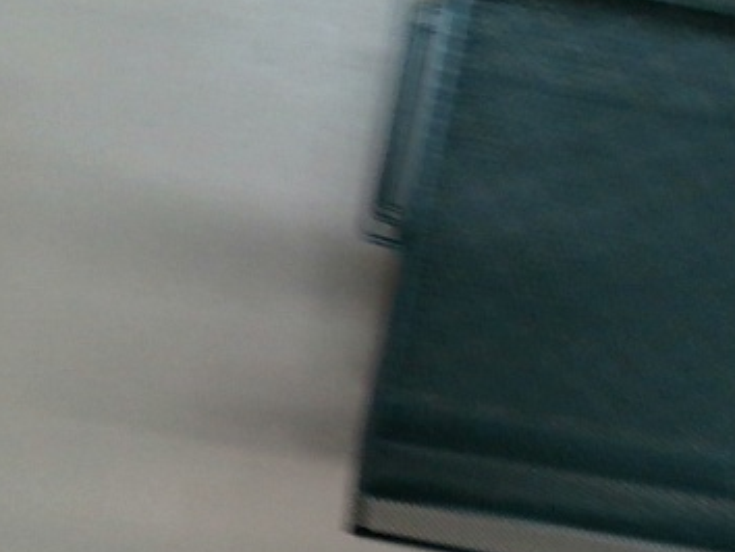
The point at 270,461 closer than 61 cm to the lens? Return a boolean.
true

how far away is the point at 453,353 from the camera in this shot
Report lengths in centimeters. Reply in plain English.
Looks like 43.0 cm.

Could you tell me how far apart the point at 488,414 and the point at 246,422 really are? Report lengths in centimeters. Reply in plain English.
Roughly 13.5 cm.

